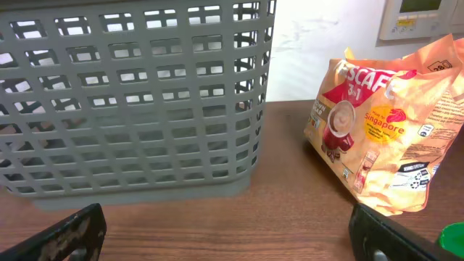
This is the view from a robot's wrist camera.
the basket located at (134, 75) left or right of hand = Left.
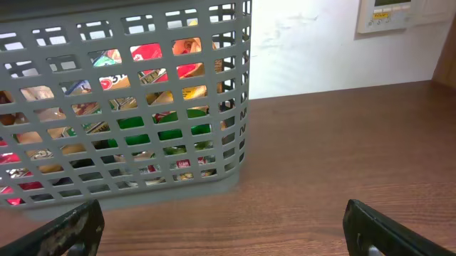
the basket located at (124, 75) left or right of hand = Left.
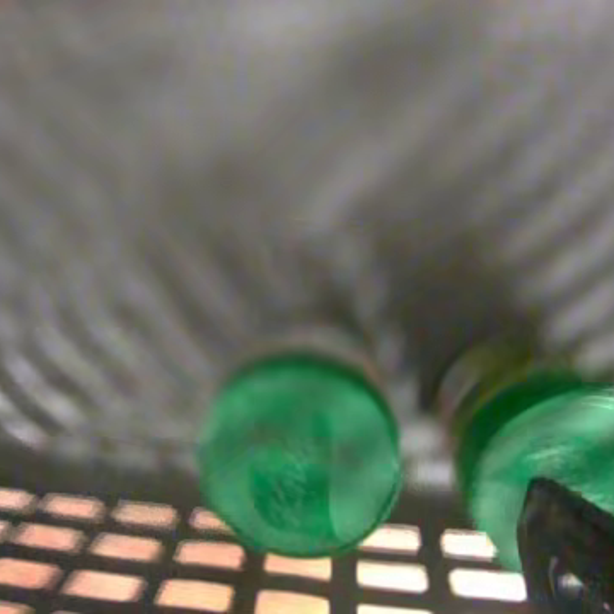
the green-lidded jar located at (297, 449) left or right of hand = Right.
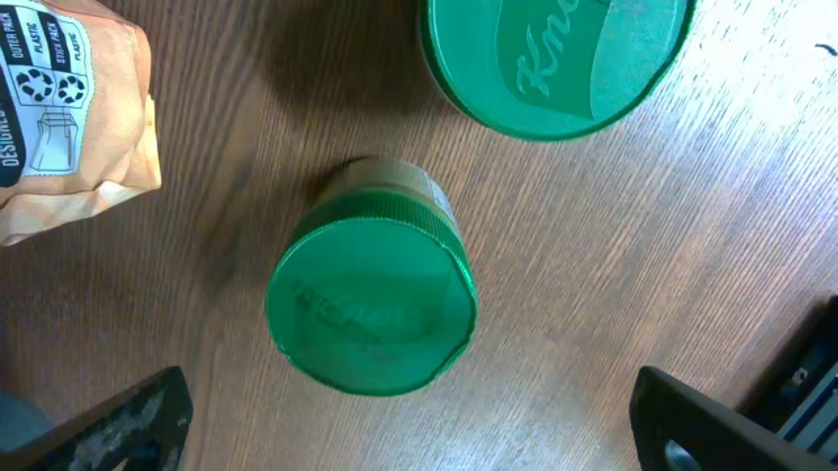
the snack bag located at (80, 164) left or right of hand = Left.
